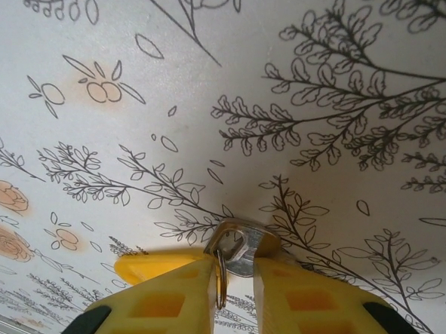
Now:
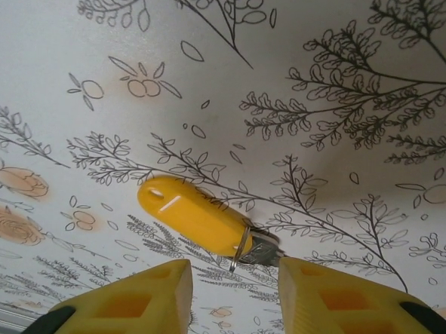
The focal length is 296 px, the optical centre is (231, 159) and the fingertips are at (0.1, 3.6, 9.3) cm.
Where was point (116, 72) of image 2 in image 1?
[73, 74]
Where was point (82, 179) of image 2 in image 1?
[58, 194]
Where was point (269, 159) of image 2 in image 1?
[254, 179]
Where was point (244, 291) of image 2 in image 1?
[245, 333]
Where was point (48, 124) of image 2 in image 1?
[17, 132]
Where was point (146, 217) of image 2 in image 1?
[128, 240]
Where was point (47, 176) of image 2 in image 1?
[25, 190]
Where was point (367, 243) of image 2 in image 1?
[388, 291]
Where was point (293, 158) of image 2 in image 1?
[283, 180]
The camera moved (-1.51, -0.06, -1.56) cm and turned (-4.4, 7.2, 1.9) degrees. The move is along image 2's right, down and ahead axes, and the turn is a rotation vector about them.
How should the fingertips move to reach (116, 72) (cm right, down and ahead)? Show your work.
Match in image 1: (73, 74)
Lens distortion: small
Corrected for the turn = (73, 74) rotated by (4.4, -7.2, -1.9) degrees = (13, 47)
Shift in x = 13 - 116 = -103 px
Pixels from centre = 13 - 231 = -218 px
Depth = (focal length · move right - pixels from centre · move ahead) / shift = (296 · (-1.51) - (-218) · (-1.56)) / (-103) = (-446.96 - 340.08) / (-103) = -787.04 / (-103) = 7.6 cm
Right of the camera = (x - centre x) · depth / focal length = (116 - 231) · 7.6 / 296 = -3.0 cm
Down from the camera = (y - centre y) · depth / focal length = (72 - 159) · 7.6 / 296 = -2.2 cm
Offset = (right, down, depth) - fingertips = (-3.0, -2.2, 7.6) - (0.1, 3.6, 9.3) = (-3.1, -5.8, -1.7) cm
Between the fingers? no
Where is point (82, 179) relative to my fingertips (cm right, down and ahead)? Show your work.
Match in image 1: (58, 194)
Lens distortion: small
Corrected for the turn = (58, 194) rotated by (4.4, -7.2, -1.9) degrees = (6, 180)
Shift in x = 6 - 82 = -76 px
Pixels from centre = 6 - 231 = -225 px
Depth = (focal length · move right - pixels from centre · move ahead) / shift = (296 · (-1.51) - (-225) · (-1.56)) / (-76) = (-446.96 - 351) / (-76) = -797.96 / (-76) = 10.5 cm
Right of the camera = (x - centre x) · depth / focal length = (82 - 231) · 10.5 / 296 = -5.3 cm
Down from the camera = (y - centre y) · depth / focal length = (179 - 159) · 10.5 / 296 = 0.7 cm
Offset = (right, down, depth) - fingertips = (-5.3, 0.7, 10.5) - (0.1, 3.6, 9.3) = (-5.4, -2.9, 1.2) cm
Between the fingers? no
